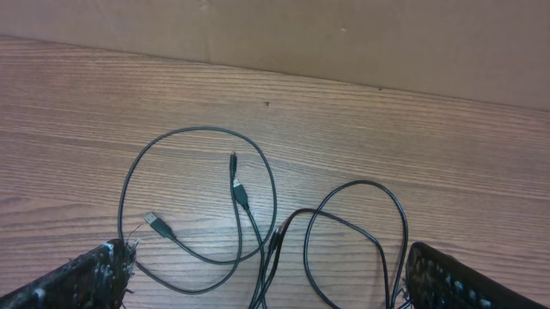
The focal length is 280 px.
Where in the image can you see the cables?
[275,232]

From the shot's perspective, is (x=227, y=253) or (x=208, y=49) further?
(x=208, y=49)

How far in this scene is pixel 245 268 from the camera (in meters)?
0.372

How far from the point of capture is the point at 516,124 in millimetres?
486

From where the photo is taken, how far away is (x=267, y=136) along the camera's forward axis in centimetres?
44.1

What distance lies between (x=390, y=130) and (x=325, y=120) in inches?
4.36

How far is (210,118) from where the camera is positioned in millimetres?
444

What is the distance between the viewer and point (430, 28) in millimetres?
365

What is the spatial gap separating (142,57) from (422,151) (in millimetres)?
494

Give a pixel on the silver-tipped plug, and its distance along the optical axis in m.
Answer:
[155, 224], 0.378 m

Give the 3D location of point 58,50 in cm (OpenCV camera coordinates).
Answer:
(-36.0, -17.3, 46.3)

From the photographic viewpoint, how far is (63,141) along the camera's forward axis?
0.411 m

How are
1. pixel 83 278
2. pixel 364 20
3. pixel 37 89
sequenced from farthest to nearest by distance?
pixel 37 89 > pixel 364 20 > pixel 83 278

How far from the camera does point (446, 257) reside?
79 millimetres

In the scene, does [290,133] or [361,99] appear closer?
[290,133]

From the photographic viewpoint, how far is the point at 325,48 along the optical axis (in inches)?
16.53

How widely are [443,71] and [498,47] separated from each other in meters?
0.073

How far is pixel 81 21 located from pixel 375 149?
0.495 meters

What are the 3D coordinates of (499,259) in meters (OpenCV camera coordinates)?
(0.332, 0.156, 0.403)
